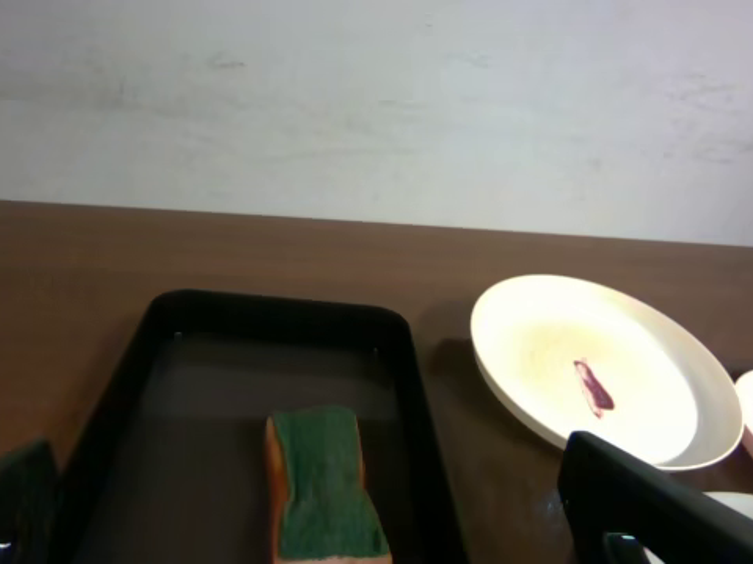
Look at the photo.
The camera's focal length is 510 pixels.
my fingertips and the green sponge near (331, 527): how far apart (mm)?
165 millimeters

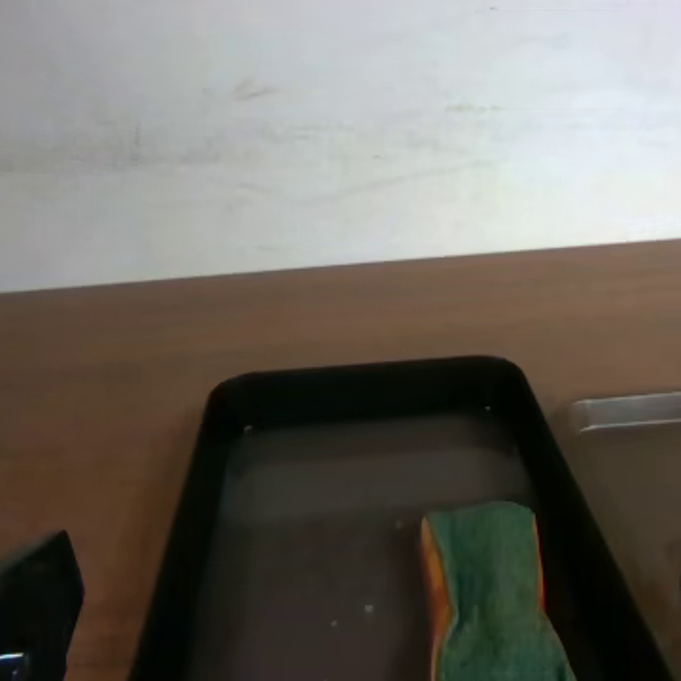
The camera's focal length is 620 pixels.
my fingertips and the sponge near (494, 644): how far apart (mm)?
164 millimeters

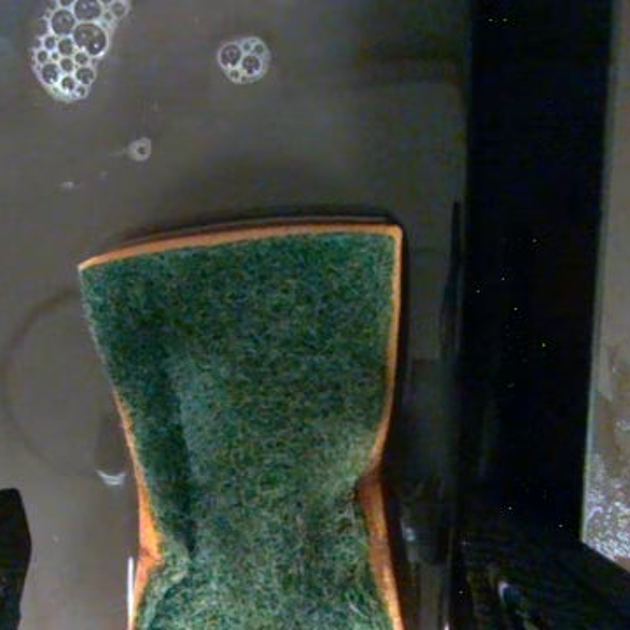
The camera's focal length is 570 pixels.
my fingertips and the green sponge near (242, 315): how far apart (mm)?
34 millimeters

